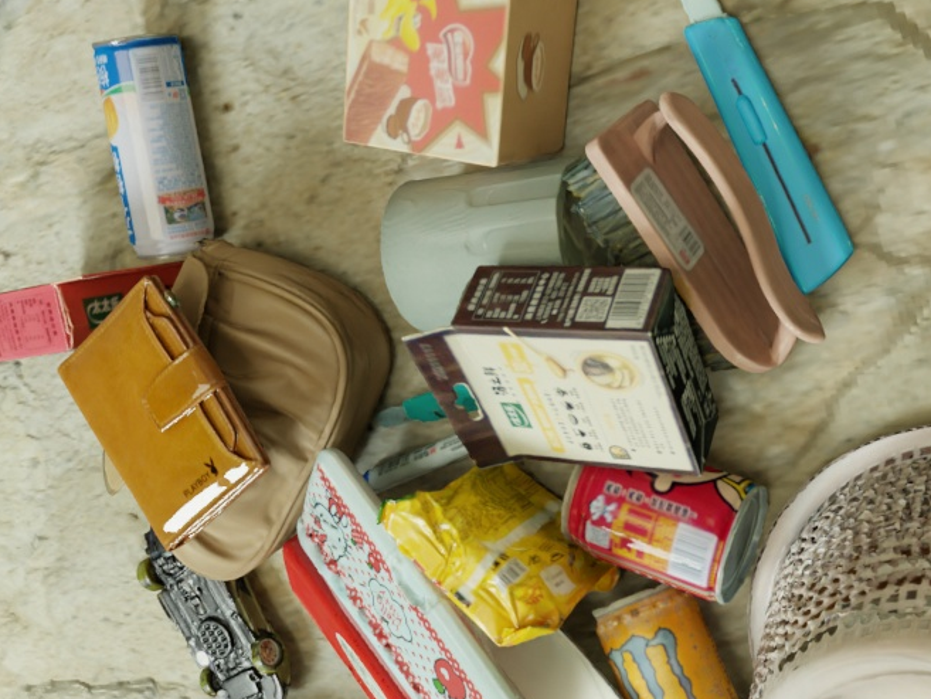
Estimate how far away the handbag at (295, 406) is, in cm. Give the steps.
Opposite edges: (222, 240), (231, 579)
True size ≈ 20.9 cm
Apparent size = √((231 - 222)² + (579 - 240)²) = 339 px
Focal length ≈ 1300 px
Distance = focal length × true size / apparent size = 1300 × 20.9 / 339 = 80.1 cm
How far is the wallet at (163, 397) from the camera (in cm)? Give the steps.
Opposite edges: (105, 318), (227, 505)
True size ≈ 12.8 cm
Apparent size = √((227 - 105)² + (505 - 318)²) = 223 px
Distance = focal length × true size / apparent size = 1300 × 12.8 / 223 = 74.6 cm
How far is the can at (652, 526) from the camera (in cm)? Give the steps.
Opposite edges: (567, 485), (758, 550)
True size ≈ 10.7 cm
Apparent size = √((758 - 567)² + (550 - 485)²) = 202 px
Distance = focal length × true size / apparent size = 1300 × 10.7 / 202 = 68.9 cm
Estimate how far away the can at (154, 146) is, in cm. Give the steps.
Opposite edges: (134, 38), (175, 254)
True size ≈ 13.7 cm
Apparent size = √((175 - 134)² + (254 - 38)²) = 220 px
Distance = focal length × true size / apparent size = 1300 × 13.7 / 220 = 81.0 cm
